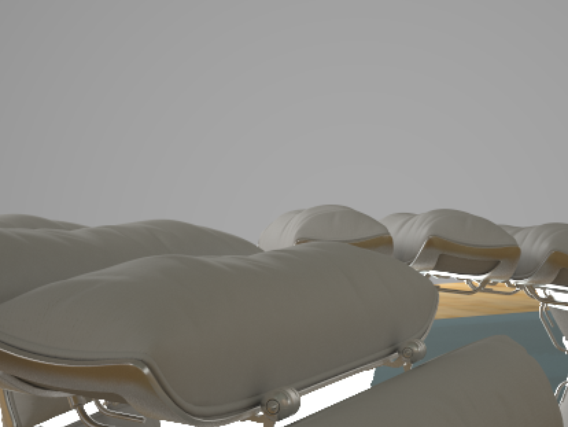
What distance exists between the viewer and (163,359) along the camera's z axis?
25.8 inches

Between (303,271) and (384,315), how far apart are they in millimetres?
125

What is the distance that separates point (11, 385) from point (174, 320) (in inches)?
4.1

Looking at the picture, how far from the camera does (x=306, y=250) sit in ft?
3.21

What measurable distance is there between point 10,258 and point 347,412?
257 mm

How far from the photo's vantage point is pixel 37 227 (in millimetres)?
1149

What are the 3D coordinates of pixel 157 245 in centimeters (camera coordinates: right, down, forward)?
(-10, 3, 101)

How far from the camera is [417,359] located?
1008 millimetres

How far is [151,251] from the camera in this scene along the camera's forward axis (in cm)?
100

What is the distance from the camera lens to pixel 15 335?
678 millimetres

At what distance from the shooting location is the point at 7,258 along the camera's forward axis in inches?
32.2

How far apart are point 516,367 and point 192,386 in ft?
1.24

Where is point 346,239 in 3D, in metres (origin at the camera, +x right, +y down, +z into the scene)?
(0.08, 0.03, 1.50)

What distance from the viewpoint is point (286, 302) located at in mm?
828

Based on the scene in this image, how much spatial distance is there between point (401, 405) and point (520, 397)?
21cm

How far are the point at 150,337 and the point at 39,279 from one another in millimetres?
203

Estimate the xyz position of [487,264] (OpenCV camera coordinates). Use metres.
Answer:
(0.26, 0.06, 1.54)

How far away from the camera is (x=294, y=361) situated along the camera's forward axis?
0.82m
